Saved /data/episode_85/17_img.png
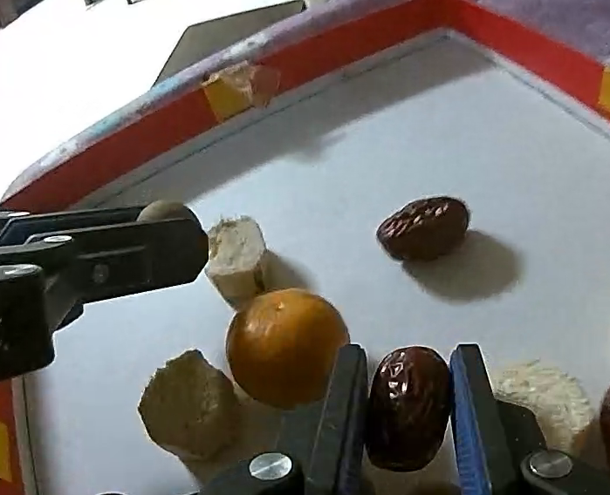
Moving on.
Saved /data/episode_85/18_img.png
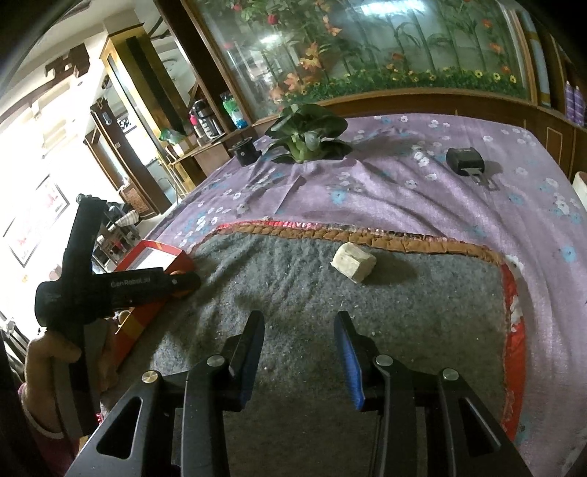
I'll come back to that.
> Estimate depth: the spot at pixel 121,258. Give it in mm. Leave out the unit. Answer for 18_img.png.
2724
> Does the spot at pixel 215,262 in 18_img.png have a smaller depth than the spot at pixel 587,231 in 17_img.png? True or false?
False.
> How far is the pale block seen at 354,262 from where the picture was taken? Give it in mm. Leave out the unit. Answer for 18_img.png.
169
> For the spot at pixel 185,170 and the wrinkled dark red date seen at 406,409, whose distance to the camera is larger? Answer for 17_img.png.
spot at pixel 185,170
